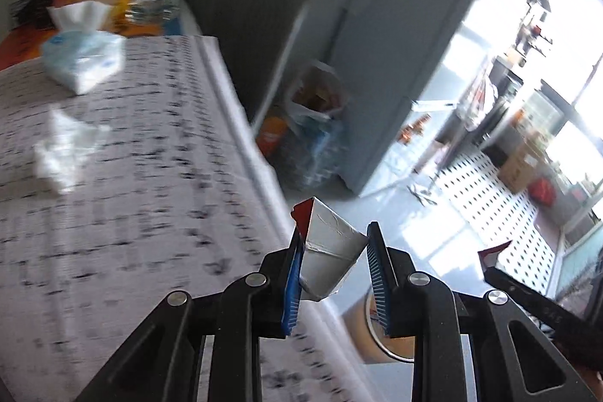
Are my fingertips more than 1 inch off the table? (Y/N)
Y

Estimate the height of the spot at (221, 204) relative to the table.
It's 0.0 inches up.

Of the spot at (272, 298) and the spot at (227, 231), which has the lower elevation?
It's the spot at (227, 231).

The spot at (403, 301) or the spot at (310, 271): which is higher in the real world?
It's the spot at (403, 301).

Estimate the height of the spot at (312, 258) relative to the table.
It's 3.4 inches up.

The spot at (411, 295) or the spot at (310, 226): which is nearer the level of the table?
It's the spot at (310, 226).

